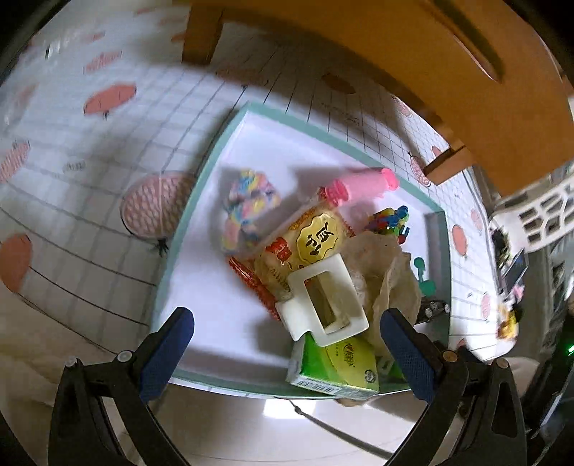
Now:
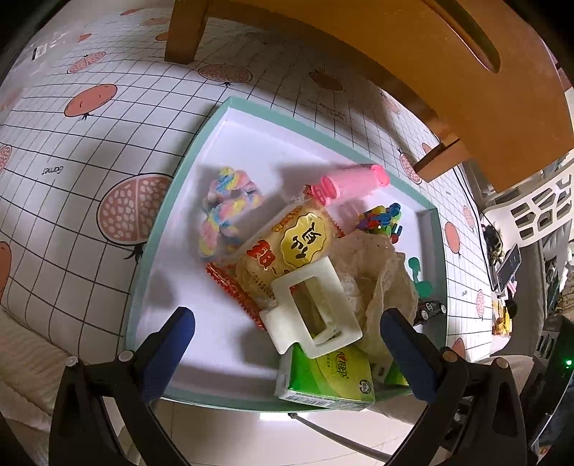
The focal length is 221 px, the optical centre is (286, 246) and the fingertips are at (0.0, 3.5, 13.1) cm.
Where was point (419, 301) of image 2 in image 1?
[424, 300]
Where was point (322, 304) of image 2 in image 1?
[333, 297]
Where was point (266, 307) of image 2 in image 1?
[282, 298]
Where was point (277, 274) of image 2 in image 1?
[292, 268]
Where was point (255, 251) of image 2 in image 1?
[274, 247]
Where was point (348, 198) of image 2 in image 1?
[359, 200]
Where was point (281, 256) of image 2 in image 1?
[297, 252]
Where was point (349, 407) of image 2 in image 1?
[354, 395]
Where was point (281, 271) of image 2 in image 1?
[297, 266]
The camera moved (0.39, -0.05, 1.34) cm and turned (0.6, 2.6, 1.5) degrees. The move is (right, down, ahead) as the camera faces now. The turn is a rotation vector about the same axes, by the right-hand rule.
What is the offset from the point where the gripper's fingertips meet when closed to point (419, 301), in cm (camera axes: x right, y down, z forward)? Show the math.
Same point in image 1: (424, 300)
Lens distortion: too large to triangulate
Depth by eye ≈ 19.0 cm
Right of the camera ≈ 13.6 cm
Down from the camera ≈ 5.6 cm
From the fingertips = (right, down, depth) - fingertips = (13.6, 5.6, 19.0) - (0.0, 3.5, 13.1) = (13.6, 2.1, 5.9) cm
Between the fingers? no
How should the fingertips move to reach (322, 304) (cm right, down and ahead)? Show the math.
Same point in image 1: (333, 297)
Lens distortion: small
With the camera's turn undone = (333, 297) rotated by (-0.6, -2.6, -1.5) degrees = (324, 298)
Shift in y = 298 - 304 = -6 px, too small to triangulate
Depth by eye ≈ 12.3 cm
Right of the camera = (x - centre x) * depth / focal length = (322 - 286) * 12.3 / 221 = 2.0 cm
Down from the camera = (y - centre y) * depth / focal length = (304 - 246) * 12.3 / 221 = 3.2 cm
From the fingertips = (right, down, depth) - fingertips = (2.0, 3.2, 12.3) - (0.0, 3.5, 13.1) = (2.0, -0.3, -0.8) cm
Between the fingers? maybe
